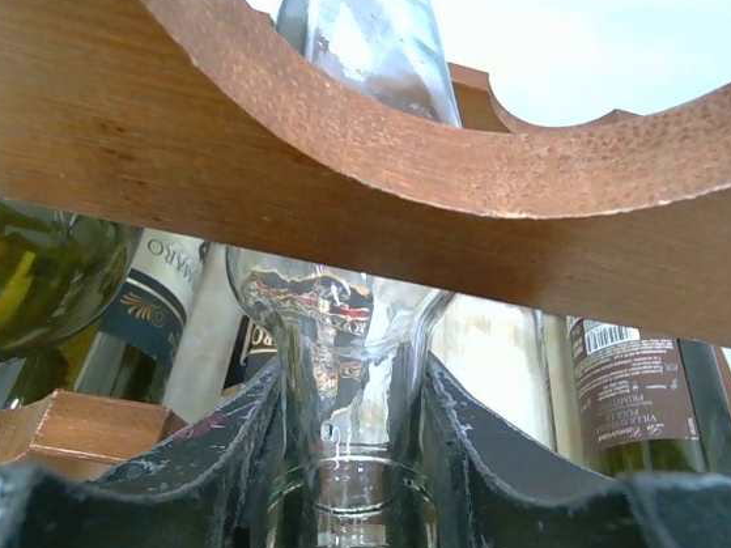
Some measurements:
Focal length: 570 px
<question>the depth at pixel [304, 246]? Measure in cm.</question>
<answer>~6.9 centimetres</answer>
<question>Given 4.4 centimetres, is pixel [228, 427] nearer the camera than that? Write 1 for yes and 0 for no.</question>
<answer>0</answer>
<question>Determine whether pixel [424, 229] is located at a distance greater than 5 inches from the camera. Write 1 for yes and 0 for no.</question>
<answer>0</answer>
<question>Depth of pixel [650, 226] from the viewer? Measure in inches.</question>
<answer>~2.5 inches</answer>
